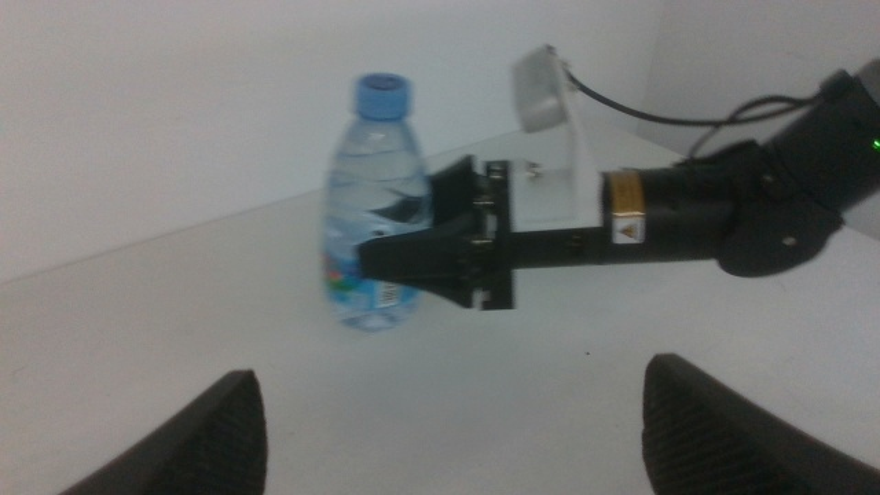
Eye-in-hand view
How far do I need to slide sideways to line up with the bottle in cm? A rough figure will do. Count left as positive.
+4
tcp to the bottle along the approach axis, how far
[cm] A rough figure will do.
23
